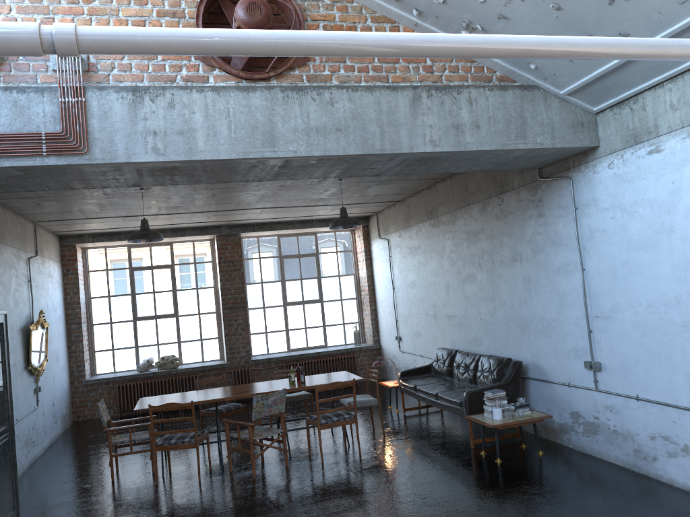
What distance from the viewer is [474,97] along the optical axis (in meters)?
6.00

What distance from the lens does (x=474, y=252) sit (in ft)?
30.3

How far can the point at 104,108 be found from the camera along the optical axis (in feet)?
16.7

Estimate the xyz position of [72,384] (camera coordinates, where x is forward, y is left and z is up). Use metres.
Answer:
(12.47, 5.69, -2.64)

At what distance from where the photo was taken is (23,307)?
938 cm

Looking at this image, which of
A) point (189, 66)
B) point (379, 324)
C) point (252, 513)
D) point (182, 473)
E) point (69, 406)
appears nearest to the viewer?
point (189, 66)

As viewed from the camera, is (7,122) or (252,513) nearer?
(7,122)

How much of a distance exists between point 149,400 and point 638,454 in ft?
20.3

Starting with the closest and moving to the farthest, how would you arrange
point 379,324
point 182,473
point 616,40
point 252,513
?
point 616,40, point 252,513, point 182,473, point 379,324

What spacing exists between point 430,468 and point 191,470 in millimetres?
3167

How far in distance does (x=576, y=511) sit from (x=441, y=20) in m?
4.70

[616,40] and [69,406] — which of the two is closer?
[616,40]

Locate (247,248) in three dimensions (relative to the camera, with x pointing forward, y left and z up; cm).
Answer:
(1440, 235, 25)

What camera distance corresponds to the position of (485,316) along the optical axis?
9.07 m

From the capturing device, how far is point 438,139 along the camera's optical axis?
19.2 feet

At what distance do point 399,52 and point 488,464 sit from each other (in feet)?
18.8

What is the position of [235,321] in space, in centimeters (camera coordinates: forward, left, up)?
(1342, 246, -142)

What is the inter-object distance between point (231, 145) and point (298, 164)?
2.46ft

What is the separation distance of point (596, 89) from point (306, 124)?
292 cm

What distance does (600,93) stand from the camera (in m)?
5.99

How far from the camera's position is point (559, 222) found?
7117 mm

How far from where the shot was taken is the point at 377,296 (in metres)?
14.1

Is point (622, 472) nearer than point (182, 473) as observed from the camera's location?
Yes
